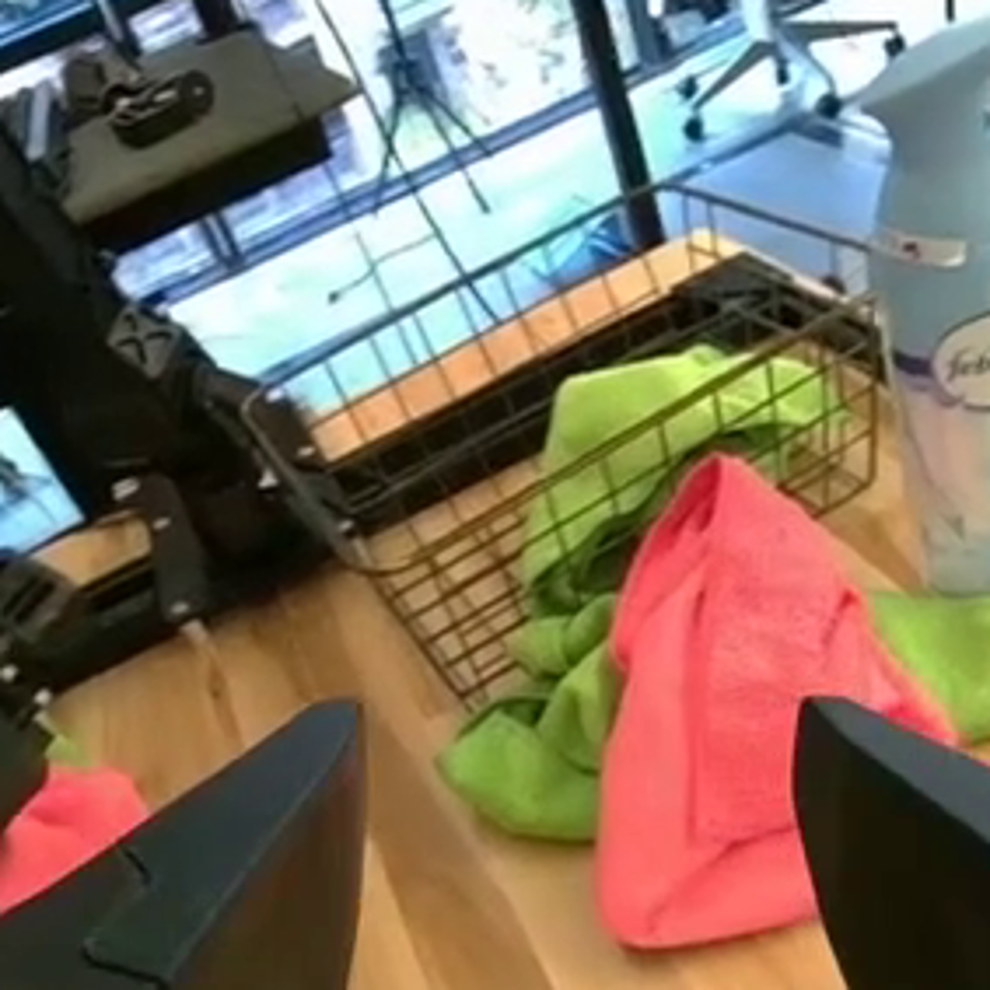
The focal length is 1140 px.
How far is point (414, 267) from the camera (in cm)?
320.0
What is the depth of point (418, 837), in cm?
50.1
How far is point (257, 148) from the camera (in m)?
1.021
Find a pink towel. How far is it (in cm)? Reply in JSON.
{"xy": [743, 638], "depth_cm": 43.5}
